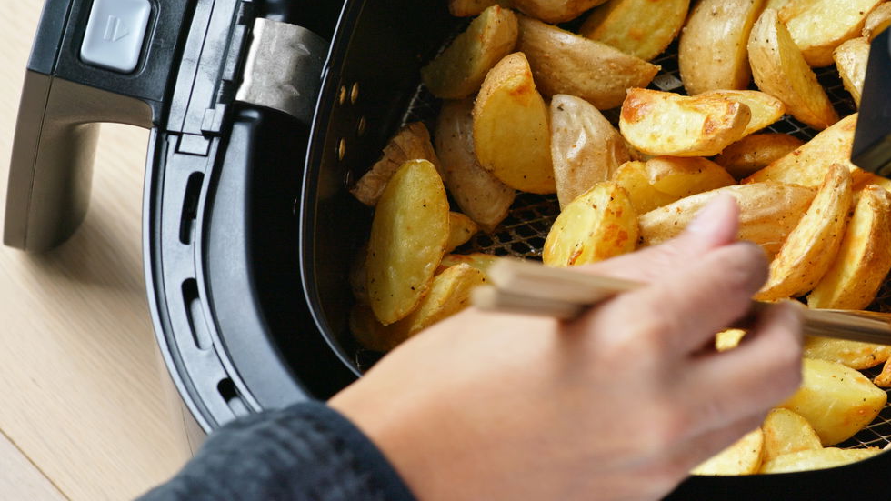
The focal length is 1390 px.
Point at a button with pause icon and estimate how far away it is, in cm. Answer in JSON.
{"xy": [115, 30], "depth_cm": 53.0}
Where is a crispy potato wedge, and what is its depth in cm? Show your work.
Position in the image: (751, 204)
Opposite edges: (640, 222), (807, 205)
Span in the image = sqrt((807 - 640)**2 + (222 - 205)**2) = 168 px
True span ~ 6.5 cm
Distance = focal length * true span / span in the image = 1390 * 6.5 / 168 = 53.8 cm
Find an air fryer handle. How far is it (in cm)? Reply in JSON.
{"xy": [86, 88], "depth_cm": 53.2}
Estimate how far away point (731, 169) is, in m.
0.585
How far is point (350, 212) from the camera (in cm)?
58.1
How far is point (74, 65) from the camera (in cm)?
52.8
